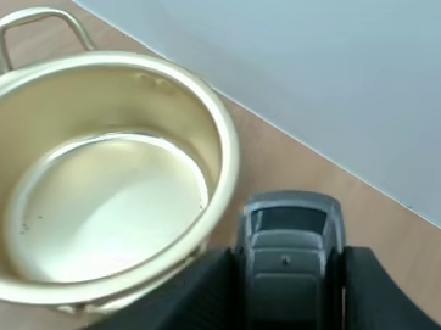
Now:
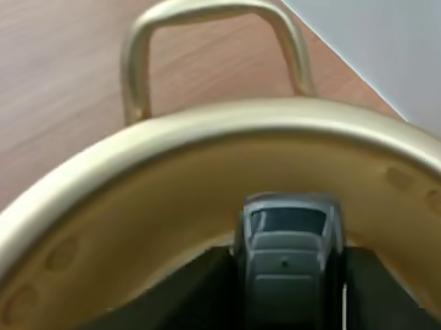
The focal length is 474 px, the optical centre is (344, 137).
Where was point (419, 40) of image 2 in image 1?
[164, 19]
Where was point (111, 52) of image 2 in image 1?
out of view
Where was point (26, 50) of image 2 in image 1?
out of view
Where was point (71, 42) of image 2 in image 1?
out of view
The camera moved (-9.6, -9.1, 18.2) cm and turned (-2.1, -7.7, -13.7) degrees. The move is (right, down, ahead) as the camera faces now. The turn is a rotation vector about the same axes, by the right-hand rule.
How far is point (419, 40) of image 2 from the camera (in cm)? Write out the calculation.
Match in image 1: (164, 19)
Lens distortion: small
Corrected for the turn = (164, 19) rotated by (2.1, 7.7, 13.7) degrees = (265, -26)
Shift in x = 265 − 419 = -154 px
Pixels from centre = 265 − 344 = -79 px
Depth = (focal length × move right − pixels from centre × move ahead) ÷ shift = (474 × (-9.6) − (-79) × 18.2) ÷ (-154) = (-4550.4 − (-1437.8)) ÷ (-154) = -3112.6 ÷ (-154) = 20.2 cm
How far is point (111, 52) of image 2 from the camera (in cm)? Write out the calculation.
Match in image 1: out of view, so can't triangulate
Estimated depth ≈ 22.2 cm
